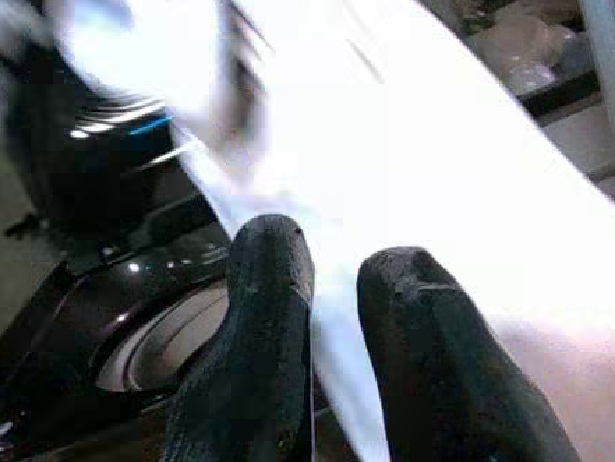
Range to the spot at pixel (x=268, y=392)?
Depth: 61 millimetres.
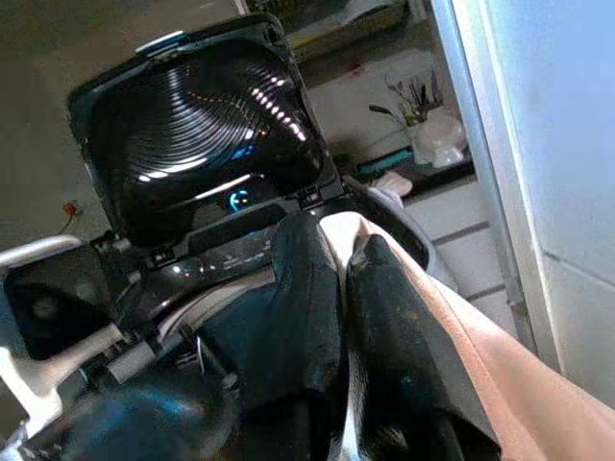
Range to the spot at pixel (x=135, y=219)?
Depth: 807 millimetres.
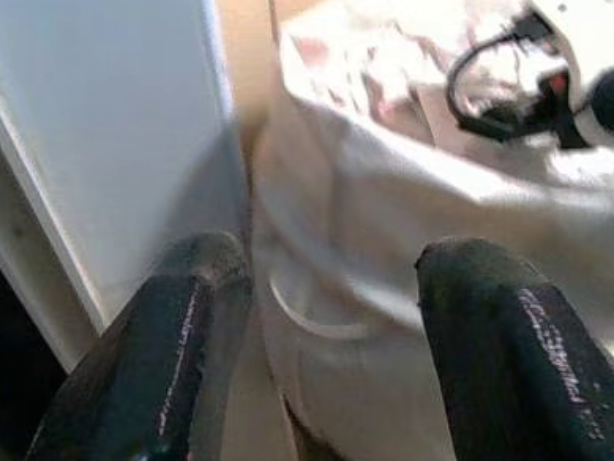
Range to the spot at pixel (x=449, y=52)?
Depth: 529 millimetres.
